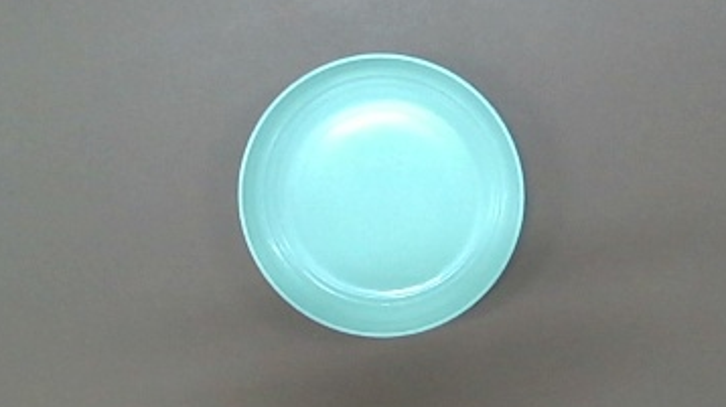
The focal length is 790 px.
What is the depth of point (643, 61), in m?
0.56
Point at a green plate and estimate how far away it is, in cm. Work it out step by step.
Pixel: (380, 179)
Edge pixels: (240, 196), (524, 196)
Span in pixels = 524 - 240 = 284 px
True span ≈ 19.6 cm
Depth = focal length * true span / span in pixels = 790 * 19.6 / 284 = 54.5 cm
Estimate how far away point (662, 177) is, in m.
0.57
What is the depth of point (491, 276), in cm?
55.3
